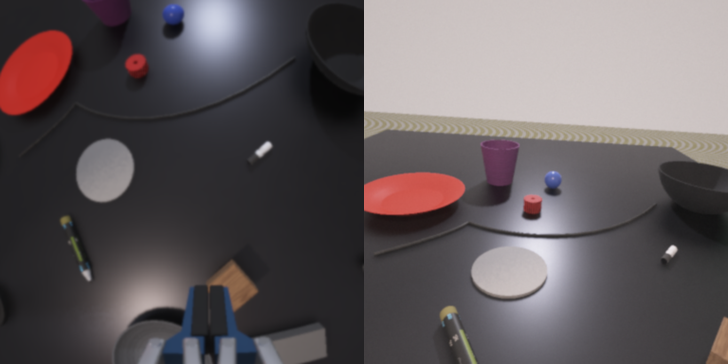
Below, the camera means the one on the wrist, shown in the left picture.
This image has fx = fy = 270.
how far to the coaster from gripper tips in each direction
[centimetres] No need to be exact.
16 centimetres left; 2 centimetres up; 28 centimetres forward
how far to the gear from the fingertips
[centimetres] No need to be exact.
40 centimetres
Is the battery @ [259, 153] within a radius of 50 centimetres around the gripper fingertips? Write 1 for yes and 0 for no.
1
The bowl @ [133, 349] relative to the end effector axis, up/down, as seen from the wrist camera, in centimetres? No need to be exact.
24 centimetres down
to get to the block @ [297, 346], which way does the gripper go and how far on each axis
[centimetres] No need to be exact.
13 centimetres right; 22 centimetres down; 15 centimetres forward
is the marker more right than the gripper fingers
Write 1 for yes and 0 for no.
0
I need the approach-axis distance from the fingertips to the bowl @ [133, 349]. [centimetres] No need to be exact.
17 centimetres
